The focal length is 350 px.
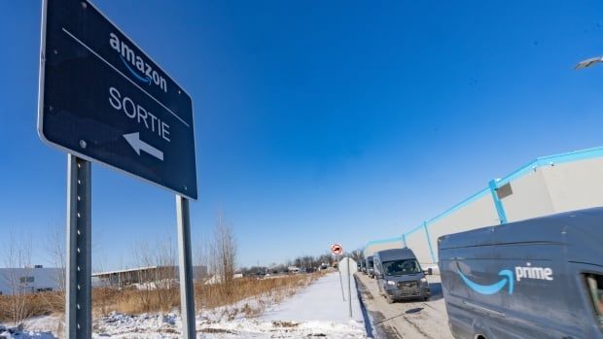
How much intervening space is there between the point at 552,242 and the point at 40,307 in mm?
31414

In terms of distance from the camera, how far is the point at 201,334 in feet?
33.5

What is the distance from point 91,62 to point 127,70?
1.13 feet

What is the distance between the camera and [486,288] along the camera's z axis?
5.31 meters

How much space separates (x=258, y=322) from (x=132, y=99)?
12.5 m

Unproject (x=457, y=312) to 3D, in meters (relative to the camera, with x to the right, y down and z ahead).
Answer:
(2.93, 2.68, 6.52)

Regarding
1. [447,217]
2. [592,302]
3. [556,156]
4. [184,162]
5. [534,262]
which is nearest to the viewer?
[184,162]

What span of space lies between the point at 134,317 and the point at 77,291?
19340mm

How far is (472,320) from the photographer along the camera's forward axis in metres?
5.81

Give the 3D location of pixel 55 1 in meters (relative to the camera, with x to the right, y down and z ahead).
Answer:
(-1.18, -0.81, 1.67)

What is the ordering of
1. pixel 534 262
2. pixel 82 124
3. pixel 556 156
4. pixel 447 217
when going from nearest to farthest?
pixel 82 124
pixel 534 262
pixel 556 156
pixel 447 217

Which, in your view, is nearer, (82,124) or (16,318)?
(82,124)

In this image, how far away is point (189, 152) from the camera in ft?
9.32

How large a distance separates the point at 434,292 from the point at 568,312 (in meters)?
17.3

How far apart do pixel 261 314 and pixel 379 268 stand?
23.6 ft

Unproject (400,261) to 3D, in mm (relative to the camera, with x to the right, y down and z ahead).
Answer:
(5281, 4943, 18609)

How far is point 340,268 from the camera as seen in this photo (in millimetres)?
14758

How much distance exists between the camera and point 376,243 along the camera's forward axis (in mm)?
73938

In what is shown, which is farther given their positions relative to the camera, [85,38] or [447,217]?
[447,217]

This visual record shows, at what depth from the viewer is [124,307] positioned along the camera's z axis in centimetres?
2194

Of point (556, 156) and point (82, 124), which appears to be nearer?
point (82, 124)

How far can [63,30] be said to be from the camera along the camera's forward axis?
1676 millimetres

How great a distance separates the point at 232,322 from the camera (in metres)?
13.3
